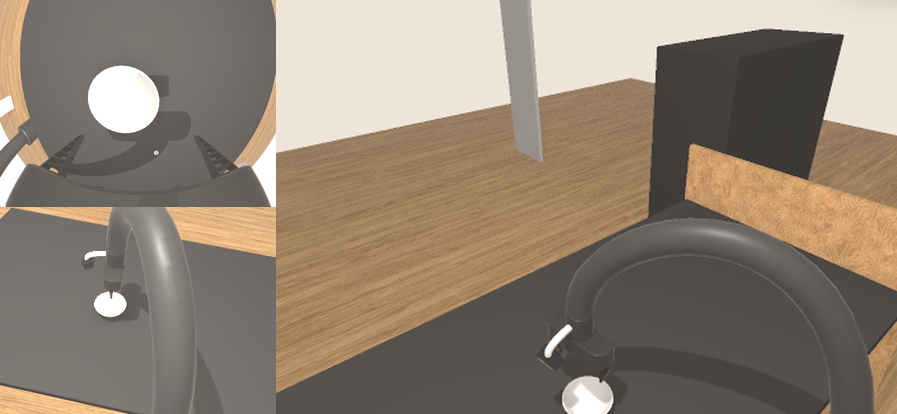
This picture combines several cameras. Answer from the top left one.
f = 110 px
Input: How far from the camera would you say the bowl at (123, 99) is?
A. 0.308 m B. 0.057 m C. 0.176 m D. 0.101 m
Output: C.
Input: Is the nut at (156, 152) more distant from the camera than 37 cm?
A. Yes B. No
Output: B.
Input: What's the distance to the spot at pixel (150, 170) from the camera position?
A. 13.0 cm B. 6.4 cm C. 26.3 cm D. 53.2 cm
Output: C.
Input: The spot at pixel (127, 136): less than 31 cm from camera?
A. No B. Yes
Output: B.
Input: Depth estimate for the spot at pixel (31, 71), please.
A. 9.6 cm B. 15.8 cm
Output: B.
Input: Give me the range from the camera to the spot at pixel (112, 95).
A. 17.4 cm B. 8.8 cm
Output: A.
